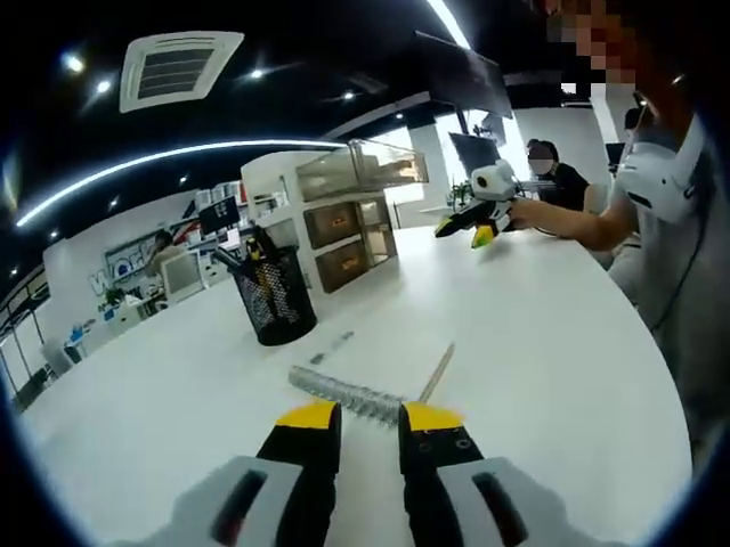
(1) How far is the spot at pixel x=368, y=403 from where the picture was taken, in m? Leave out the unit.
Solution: 0.13
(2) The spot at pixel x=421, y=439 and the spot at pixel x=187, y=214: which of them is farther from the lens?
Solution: spot at pixel x=187, y=214
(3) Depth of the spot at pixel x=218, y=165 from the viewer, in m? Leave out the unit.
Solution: 3.81
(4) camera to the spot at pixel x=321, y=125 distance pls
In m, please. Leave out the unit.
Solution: 3.87
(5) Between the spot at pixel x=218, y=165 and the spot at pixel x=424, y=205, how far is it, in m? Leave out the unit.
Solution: 4.40
